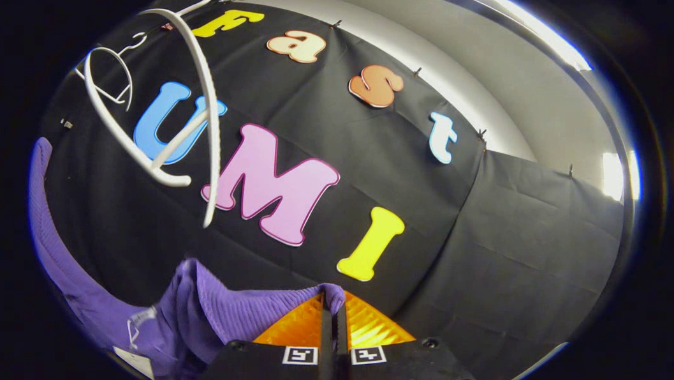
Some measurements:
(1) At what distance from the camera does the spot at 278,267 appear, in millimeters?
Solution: Depth: 511 millimeters.
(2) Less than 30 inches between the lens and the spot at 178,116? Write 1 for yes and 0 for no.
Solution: 1
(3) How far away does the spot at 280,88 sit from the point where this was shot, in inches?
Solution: Roughly 23.2 inches from the viewpoint.
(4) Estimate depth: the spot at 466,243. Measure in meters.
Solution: 0.848 meters from the camera.
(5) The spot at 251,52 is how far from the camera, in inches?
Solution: Maybe 21.9 inches.
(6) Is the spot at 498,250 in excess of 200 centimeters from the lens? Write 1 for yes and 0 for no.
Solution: 0
